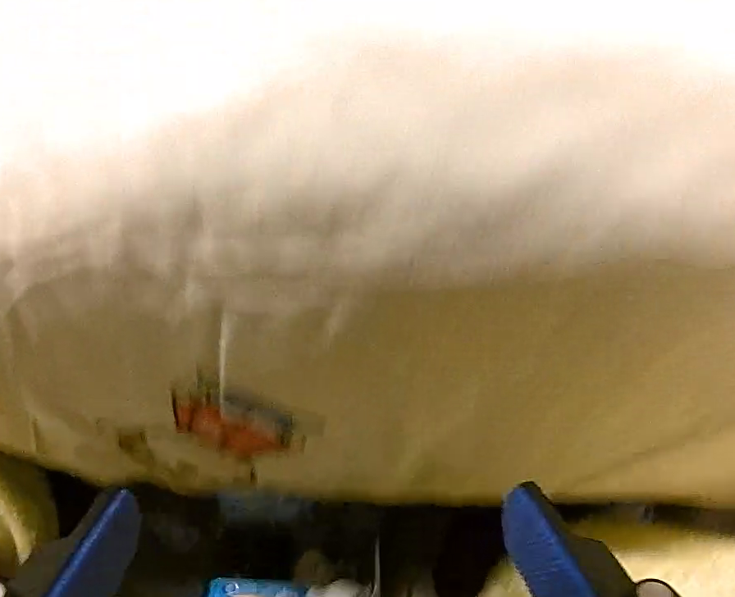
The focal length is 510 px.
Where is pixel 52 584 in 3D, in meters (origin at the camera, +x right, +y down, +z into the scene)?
(-0.054, 0.049, 0.065)

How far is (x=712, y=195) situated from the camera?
3.46 inches

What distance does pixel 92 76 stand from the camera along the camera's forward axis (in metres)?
0.110

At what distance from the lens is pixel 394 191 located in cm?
10.2

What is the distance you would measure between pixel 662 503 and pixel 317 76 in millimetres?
265

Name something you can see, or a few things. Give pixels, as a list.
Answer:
- blue packet (248,596)

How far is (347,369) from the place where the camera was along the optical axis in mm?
143

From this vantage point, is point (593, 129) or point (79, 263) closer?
point (593, 129)

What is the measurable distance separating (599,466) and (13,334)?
9.19 inches

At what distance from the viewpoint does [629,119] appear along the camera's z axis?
0.089m

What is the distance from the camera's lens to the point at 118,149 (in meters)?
0.109

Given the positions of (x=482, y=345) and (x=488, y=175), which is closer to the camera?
(x=488, y=175)

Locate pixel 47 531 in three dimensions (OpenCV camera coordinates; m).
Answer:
(-0.295, 0.212, 0.364)

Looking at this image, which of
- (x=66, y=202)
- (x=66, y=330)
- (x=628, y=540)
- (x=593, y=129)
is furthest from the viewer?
(x=628, y=540)

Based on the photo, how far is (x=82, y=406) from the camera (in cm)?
18.3

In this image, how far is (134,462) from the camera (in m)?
0.228

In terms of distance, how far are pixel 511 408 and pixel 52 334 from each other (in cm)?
15.2

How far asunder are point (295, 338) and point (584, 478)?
0.151 m
